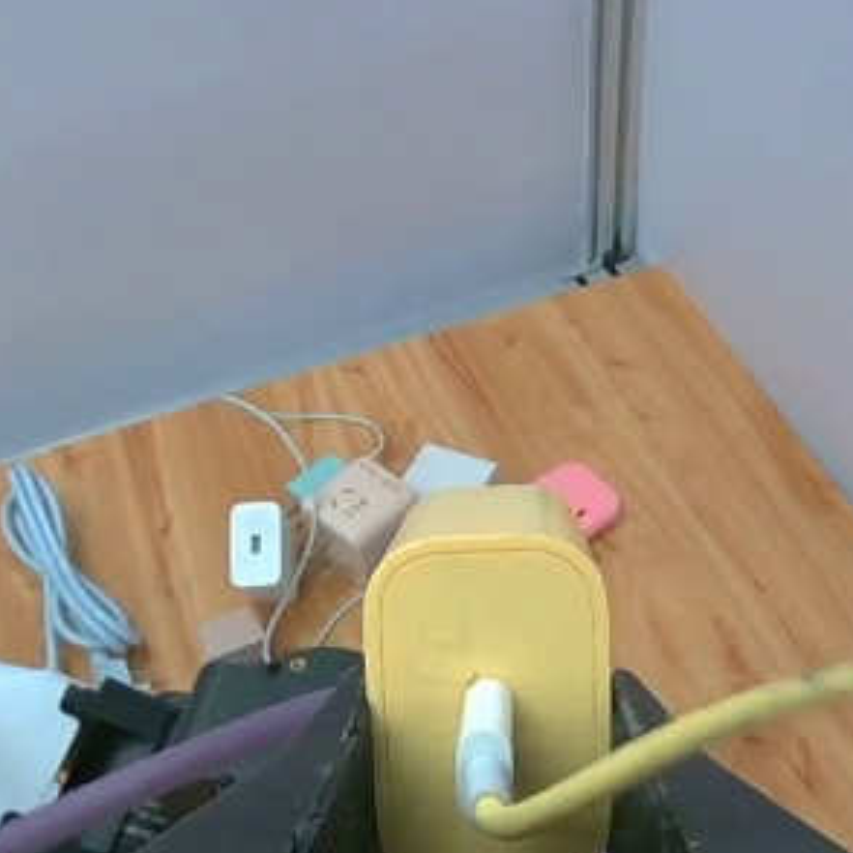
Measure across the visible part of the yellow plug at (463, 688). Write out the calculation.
Actual span ~ 2.7 cm
Edge pixels: (371, 691), (608, 684)
Span in pixels = sqrt((608 - 371)**2 + (691 - 684)**2) = 237 px
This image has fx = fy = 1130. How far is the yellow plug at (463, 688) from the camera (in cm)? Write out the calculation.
Distance from the camera = focal length * actual span / span in pixels = 1130 * 2.7 / 237 = 12.9 cm
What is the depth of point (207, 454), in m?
0.831
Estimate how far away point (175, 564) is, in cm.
77.0
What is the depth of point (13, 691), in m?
0.347
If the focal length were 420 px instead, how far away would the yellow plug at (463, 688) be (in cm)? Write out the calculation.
Distance from the camera = focal length * actual span / span in pixels = 420 * 2.7 / 237 = 4.8 cm
